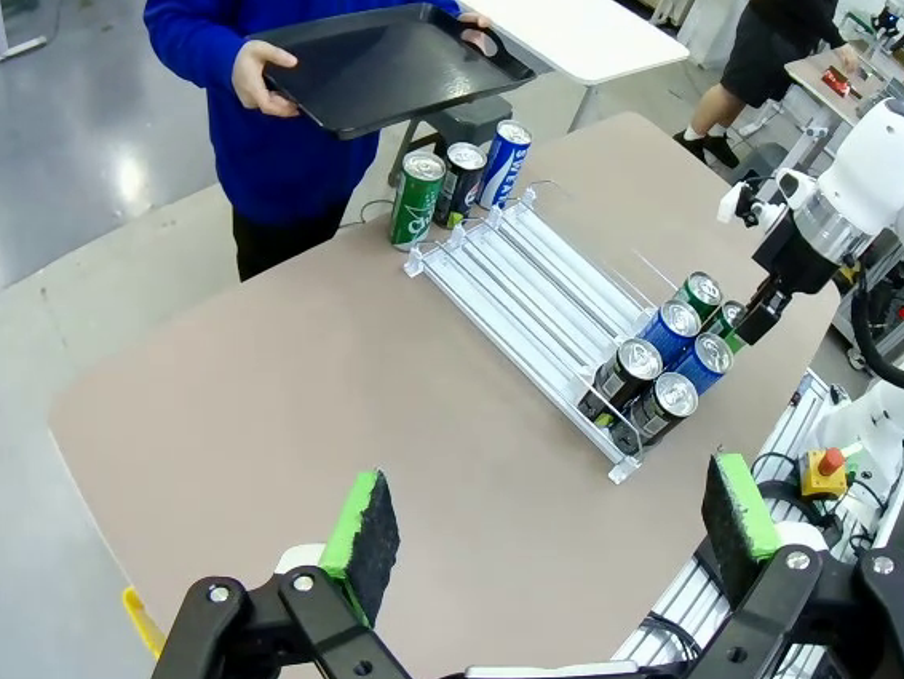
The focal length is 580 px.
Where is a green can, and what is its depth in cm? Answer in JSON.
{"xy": [700, 289], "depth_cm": 66.8}
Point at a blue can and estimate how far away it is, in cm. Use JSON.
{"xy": [674, 326], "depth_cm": 62.2}
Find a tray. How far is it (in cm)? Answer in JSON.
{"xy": [376, 67], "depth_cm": 69.4}
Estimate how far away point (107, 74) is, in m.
2.047
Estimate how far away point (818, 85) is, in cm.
176.9
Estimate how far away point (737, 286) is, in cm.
93.0
